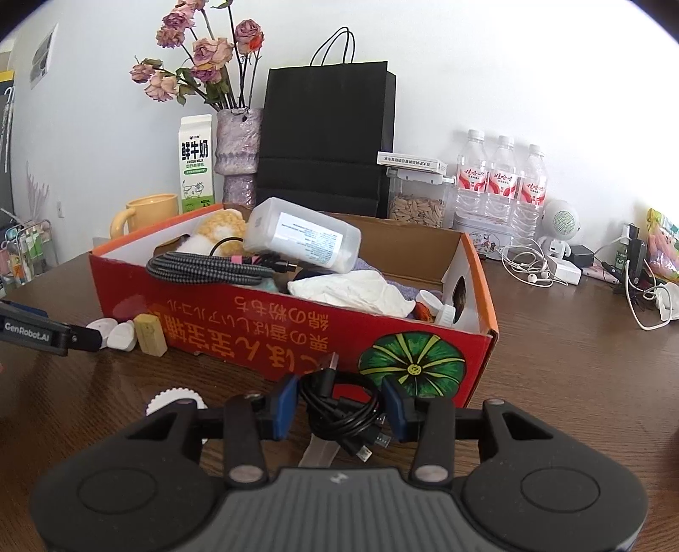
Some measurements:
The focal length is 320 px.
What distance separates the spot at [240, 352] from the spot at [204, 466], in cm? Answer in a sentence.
The vector from the spot at [240, 352] to the spot at [204, 466] has a length of 8.1 centimetres.
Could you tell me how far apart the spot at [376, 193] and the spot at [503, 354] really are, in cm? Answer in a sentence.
The actual distance between the spot at [376, 193] and the spot at [503, 354] is close to 37.9 centimetres.
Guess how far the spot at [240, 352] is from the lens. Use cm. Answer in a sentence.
The spot at [240, 352] is at a depth of 20.2 centimetres.
